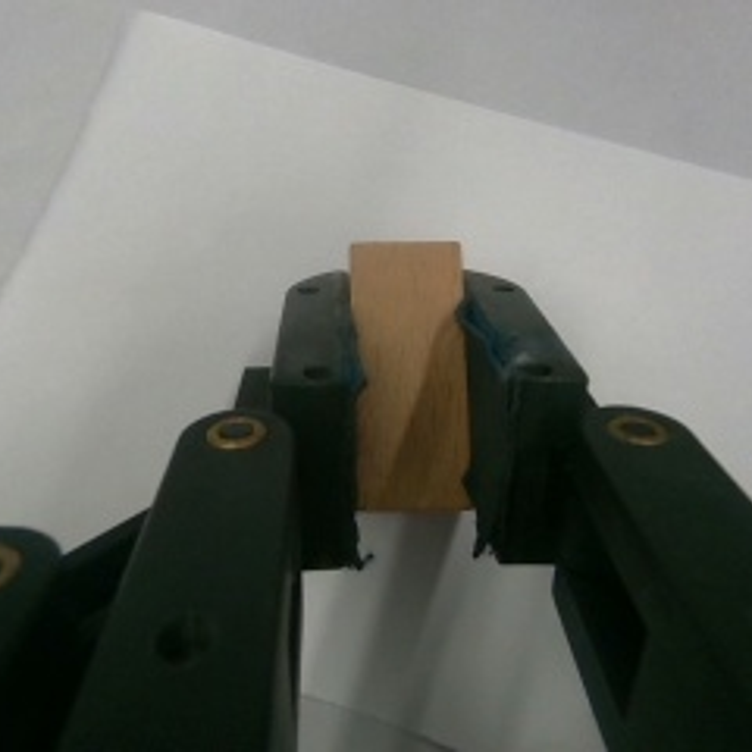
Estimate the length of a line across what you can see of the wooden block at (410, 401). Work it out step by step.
True span ≈ 3.9 cm
Endpoints: (404, 244), (415, 510)
Span in pixels = √((415 − 404)² + (510 − 244)²) = 266 px
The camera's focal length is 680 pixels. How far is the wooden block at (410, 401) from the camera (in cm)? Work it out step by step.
Depth = focal length × true span ÷ span in pixels = 680 × 3.9 ÷ 266 = 10.0 cm
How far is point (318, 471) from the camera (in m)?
0.082
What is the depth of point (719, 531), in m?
0.062
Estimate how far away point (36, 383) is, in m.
0.112
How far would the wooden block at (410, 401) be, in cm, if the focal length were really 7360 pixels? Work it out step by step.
Depth = focal length × true span ÷ span in pixels = 7360 × 3.9 ÷ 266 = 107.9 cm
